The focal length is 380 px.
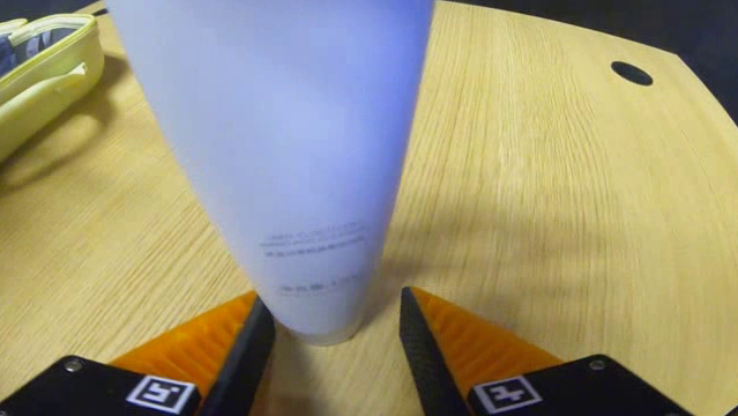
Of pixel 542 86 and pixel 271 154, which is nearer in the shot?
pixel 271 154

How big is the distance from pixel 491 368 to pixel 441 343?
0.066 ft

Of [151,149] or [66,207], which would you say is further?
[151,149]

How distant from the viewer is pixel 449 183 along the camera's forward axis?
0.205 meters

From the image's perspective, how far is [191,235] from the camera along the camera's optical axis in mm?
174

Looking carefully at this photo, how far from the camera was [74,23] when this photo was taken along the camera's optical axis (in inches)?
9.42

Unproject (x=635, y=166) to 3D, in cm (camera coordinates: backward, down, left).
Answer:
(-21.3, -2.1, -19.2)

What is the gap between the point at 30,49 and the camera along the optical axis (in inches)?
9.89

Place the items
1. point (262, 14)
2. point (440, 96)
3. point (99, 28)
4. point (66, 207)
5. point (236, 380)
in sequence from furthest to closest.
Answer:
1. point (99, 28)
2. point (440, 96)
3. point (66, 207)
4. point (236, 380)
5. point (262, 14)

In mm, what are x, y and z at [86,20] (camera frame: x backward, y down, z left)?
(-226, -185, 265)

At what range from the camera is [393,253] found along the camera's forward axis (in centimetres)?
17.6

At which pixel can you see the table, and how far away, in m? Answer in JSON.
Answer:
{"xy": [572, 210], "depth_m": 0.191}

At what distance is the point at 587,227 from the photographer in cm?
18.3

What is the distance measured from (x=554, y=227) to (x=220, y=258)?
0.172 m

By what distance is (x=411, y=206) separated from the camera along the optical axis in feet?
0.636

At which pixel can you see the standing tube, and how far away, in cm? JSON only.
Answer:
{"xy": [283, 95], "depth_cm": 4.7}

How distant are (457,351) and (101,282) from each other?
16.4 centimetres

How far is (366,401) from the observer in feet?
0.417

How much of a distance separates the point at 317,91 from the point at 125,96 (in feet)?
0.967
